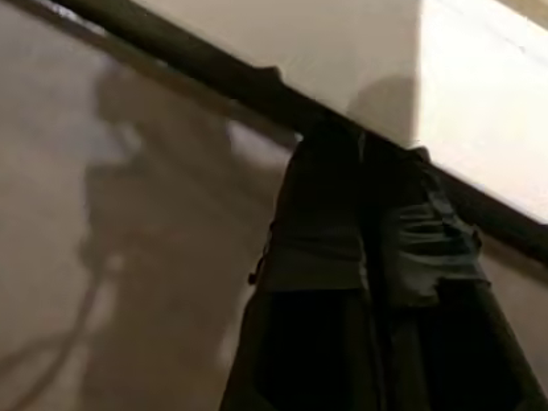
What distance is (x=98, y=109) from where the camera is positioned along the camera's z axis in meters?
0.521

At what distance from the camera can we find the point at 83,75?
1.692ft

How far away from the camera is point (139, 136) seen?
0.526 m

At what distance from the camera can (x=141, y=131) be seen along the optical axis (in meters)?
0.525

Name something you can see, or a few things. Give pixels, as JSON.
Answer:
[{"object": "dark handle strip", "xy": [221, 68]}]

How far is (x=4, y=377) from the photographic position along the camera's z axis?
0.556 meters

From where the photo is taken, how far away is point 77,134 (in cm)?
52.3

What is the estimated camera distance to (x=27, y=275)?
1.780 feet

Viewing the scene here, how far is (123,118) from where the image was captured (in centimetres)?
52.3
